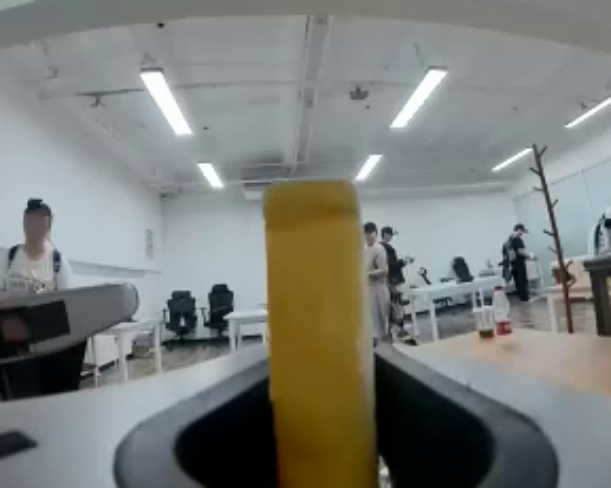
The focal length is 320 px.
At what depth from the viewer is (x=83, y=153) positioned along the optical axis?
13.370 feet

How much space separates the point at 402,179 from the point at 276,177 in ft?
9.150

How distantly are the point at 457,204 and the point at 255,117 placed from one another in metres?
5.163

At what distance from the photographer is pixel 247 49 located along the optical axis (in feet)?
10.306

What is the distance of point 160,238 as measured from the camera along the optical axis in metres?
6.728

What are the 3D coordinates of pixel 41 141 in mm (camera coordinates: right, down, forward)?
(-3206, -1103, 3178)

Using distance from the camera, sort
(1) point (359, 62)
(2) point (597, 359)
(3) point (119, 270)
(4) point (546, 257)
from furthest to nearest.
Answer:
1. (4) point (546, 257)
2. (3) point (119, 270)
3. (1) point (359, 62)
4. (2) point (597, 359)

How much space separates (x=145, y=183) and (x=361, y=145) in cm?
447.4

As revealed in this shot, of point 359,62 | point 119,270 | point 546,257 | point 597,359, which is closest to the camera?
point 597,359

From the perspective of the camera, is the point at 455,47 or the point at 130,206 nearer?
the point at 455,47

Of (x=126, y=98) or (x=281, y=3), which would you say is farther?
(x=126, y=98)

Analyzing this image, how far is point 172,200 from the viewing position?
6.936m

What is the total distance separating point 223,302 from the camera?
6.707m

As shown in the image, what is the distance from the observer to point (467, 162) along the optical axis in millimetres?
6914

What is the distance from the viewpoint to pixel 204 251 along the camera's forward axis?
6.919 meters

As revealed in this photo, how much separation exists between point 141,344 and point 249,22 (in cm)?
550.6

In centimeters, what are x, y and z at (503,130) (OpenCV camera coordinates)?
(433.6, -238.7, 592.2)

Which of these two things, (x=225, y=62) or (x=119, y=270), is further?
(x=119, y=270)

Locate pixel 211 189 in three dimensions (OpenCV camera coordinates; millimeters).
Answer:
(-2129, -1173, 7022)

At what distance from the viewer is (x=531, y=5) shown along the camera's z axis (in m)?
1.033

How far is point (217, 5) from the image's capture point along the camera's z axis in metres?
1.081

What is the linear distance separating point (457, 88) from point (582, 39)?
10.865 ft

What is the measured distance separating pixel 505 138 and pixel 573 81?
2333 millimetres
